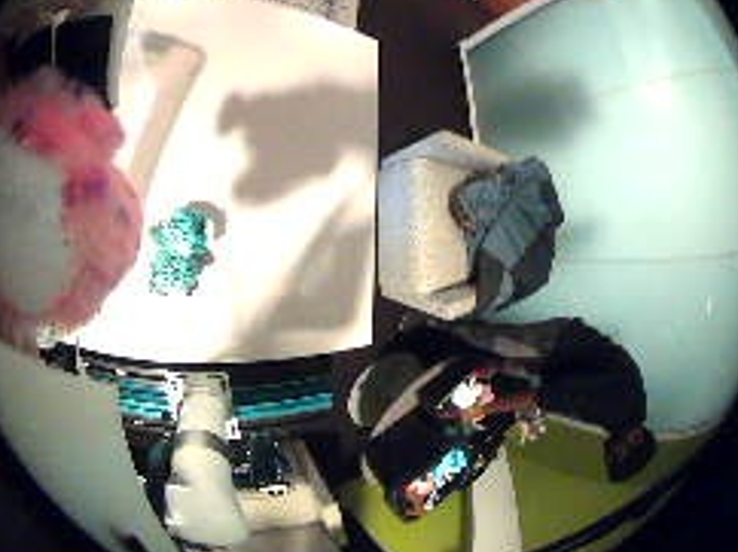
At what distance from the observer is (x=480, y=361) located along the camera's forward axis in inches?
44.57

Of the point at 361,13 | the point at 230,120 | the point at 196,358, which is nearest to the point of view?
the point at 230,120

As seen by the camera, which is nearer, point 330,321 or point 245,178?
point 245,178

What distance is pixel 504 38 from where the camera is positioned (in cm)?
120.7

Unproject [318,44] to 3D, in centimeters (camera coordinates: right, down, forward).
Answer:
(-11.8, -53.6, 34.6)

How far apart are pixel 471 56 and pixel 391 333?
9.568 feet

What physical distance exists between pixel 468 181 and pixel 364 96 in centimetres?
88.3

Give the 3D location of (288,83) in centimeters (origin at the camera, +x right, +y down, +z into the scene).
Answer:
(-16.9, -38.7, 34.1)

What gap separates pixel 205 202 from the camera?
0.32m

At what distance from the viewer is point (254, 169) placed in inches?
13.87

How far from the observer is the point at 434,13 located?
140.9cm

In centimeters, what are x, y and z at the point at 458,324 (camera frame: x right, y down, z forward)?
(51.1, 29.5, 128.7)

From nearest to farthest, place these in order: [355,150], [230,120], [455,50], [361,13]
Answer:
[230,120] < [355,150] < [361,13] < [455,50]

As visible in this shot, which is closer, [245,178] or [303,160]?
[245,178]

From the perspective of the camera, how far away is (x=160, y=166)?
0.861ft

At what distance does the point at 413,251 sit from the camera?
107.4cm

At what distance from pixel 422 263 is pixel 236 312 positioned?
0.82m

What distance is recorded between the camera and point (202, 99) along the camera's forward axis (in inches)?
10.50

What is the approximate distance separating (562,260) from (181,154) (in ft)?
7.06

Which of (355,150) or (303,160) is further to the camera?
(355,150)

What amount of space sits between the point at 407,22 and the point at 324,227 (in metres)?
2.50

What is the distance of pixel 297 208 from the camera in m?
0.41

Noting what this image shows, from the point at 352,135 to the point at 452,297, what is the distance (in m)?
0.84
